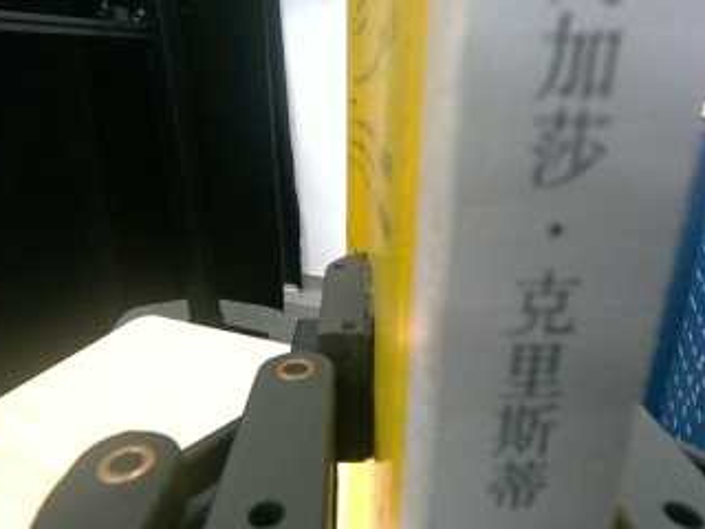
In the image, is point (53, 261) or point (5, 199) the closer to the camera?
point (5, 199)

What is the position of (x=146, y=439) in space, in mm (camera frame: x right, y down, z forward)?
(-26, 22, 61)

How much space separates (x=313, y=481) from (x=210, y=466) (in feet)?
0.07

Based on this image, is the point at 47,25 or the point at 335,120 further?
the point at 335,120

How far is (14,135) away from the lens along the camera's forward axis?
3.950 ft

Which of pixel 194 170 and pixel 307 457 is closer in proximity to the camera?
pixel 307 457

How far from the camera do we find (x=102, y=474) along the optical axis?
0.182ft

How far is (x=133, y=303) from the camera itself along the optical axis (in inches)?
64.58

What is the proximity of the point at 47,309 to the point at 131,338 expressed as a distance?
0.90 metres

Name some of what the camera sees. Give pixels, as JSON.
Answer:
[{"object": "book", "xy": [549, 243]}]

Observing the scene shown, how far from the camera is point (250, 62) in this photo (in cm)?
139.6

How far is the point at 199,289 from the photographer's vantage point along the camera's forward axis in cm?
166.9

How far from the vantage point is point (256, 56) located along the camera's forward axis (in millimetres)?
1382

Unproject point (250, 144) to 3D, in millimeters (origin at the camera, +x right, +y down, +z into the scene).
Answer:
(-313, -369, 1479)

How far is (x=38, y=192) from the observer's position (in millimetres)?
1280

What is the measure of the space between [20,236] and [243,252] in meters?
0.62

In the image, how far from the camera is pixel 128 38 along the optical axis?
1396mm

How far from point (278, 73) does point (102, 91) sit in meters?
0.57
